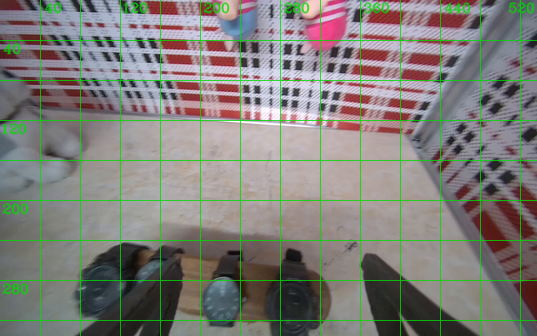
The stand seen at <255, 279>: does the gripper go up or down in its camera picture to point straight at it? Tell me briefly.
Down, in the image.

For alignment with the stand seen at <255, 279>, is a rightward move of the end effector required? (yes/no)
No

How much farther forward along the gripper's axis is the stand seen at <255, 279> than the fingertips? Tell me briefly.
Approx. 7.1 cm.

